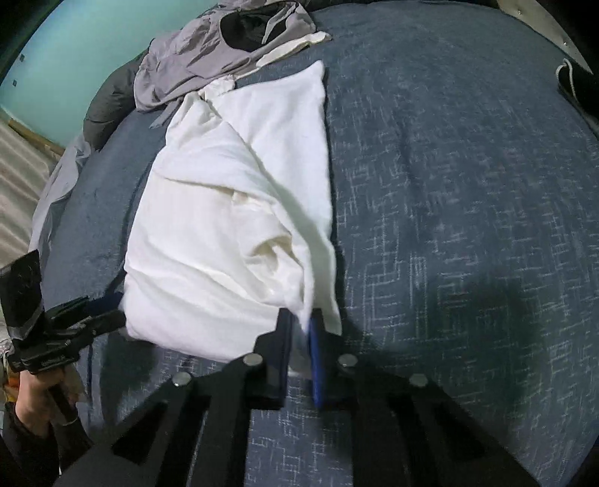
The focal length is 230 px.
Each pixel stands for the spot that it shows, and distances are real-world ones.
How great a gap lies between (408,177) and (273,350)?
13.8 cm

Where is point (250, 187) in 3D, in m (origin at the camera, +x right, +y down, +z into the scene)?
(-0.034, -0.050, 0.153)

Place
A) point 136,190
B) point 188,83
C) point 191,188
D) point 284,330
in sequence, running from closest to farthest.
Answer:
point 284,330 < point 191,188 < point 136,190 < point 188,83

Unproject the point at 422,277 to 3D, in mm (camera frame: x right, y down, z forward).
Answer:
(70, 10, 119)

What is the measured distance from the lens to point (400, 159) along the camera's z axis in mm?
148

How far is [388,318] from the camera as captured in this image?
0.119m

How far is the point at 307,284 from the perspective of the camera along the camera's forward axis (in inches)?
4.73

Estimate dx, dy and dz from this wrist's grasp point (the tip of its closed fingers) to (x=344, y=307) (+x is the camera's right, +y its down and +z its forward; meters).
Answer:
(0.025, -0.009, 0.002)

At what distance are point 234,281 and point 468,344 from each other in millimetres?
147

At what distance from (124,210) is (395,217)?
375 millimetres

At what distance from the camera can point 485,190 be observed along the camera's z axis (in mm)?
115

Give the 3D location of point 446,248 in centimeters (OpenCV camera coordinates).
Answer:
(8.7, -0.6, 11.8)

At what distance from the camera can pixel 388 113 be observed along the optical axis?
0.167 m

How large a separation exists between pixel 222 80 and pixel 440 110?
0.359 metres

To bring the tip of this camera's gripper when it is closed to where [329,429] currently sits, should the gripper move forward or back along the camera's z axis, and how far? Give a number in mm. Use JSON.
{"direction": "back", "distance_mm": 21}

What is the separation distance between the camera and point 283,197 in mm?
167

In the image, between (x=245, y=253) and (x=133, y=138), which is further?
(x=133, y=138)

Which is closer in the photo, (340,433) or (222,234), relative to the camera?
(340,433)

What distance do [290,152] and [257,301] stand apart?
125mm

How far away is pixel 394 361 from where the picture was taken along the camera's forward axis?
4.32 inches

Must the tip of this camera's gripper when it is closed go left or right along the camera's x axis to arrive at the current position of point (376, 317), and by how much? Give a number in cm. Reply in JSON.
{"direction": "right", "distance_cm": 4.2}

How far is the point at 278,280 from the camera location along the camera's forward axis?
0.445 ft

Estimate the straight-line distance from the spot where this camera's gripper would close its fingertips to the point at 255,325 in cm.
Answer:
2.7

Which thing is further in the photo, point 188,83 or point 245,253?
point 188,83

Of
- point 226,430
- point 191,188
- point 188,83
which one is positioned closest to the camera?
point 226,430

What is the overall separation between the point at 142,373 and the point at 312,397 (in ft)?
0.602

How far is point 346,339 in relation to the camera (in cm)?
12.4
